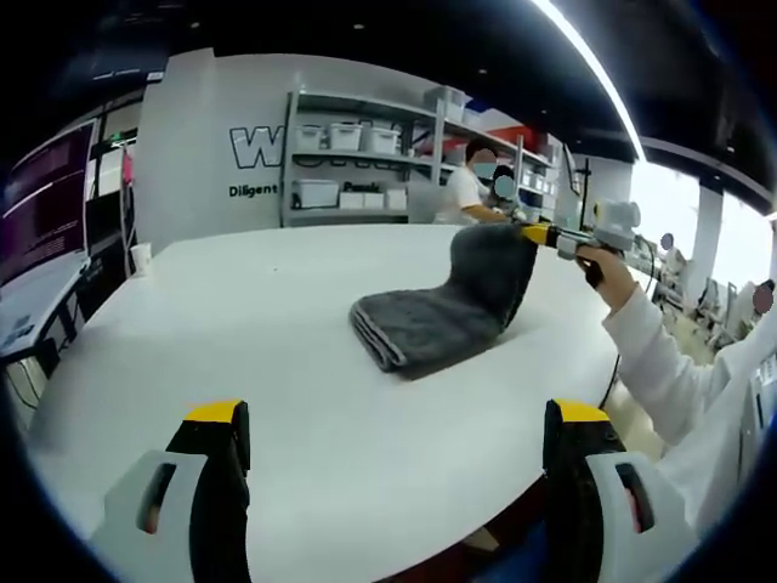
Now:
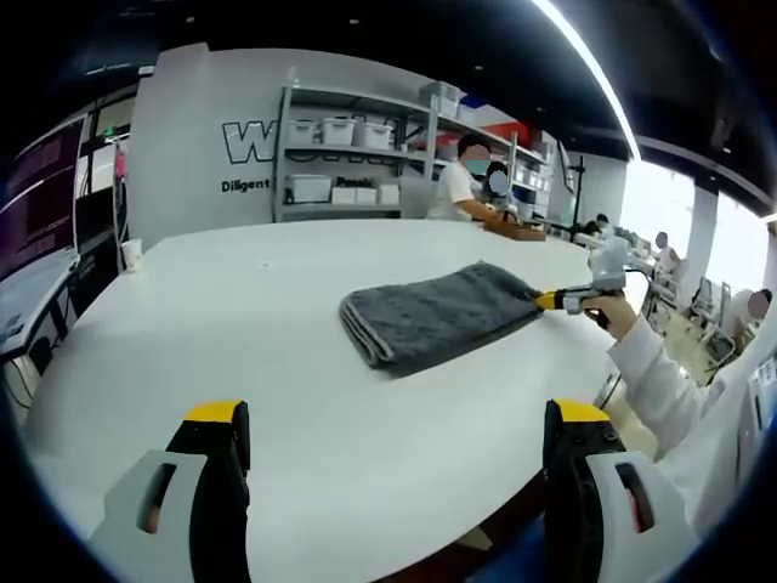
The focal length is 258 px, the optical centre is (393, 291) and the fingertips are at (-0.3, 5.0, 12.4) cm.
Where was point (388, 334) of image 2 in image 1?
[399, 338]
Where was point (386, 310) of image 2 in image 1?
[396, 315]
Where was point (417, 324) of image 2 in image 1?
[426, 329]
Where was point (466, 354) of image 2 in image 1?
[474, 357]
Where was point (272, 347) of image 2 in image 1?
[283, 351]
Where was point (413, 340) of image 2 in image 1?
[423, 344]
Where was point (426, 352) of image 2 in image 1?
[436, 356]
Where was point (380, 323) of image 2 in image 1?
[391, 328]
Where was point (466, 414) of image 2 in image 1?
[474, 416]
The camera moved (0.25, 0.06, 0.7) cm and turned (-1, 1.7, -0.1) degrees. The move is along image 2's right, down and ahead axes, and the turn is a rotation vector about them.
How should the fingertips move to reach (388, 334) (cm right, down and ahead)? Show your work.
In image 1: (399, 338)
Lens distortion: small
Corrected for the turn = (399, 338) rotated by (1, -1.7, 0.1) degrees = (391, 333)
Shift in x = 391 - 388 = 3 px, too small to triangulate
Estimated depth: about 30.0 cm
Right of the camera = (x - centre x) * depth / focal length = (388 - 393) * 30.0 / 258 = -0.6 cm
Down from the camera = (y - centre y) * depth / focal length = (334 - 291) * 30.0 / 258 = 5.0 cm
Offset = (right, down, depth) - fingertips = (-0.6, 5.0, 30.0) - (-0.3, 5.0, 12.4) = (-0.3, 0.0, 17.6) cm
Is that point where the fingertips would close? no
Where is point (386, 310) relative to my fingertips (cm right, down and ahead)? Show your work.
In image 1: (396, 315)
Lens distortion: small
Corrected for the turn = (396, 315) rotated by (1, -1.7, 0.1) degrees = (388, 310)
Shift in x = 388 - 386 = 2 px, too small to triangulate
Estimated depth: about 34.9 cm
Right of the camera = (x - centre x) * depth / focal length = (386 - 393) * 34.9 / 258 = -0.9 cm
Down from the camera = (y - centre y) * depth / focal length = (310 - 291) * 34.9 / 258 = 2.6 cm
Offset = (right, down, depth) - fingertips = (-0.9, 2.6, 34.9) - (-0.3, 5.0, 12.4) = (-0.6, -2.4, 22.5) cm
Is that point where the fingertips would close? no
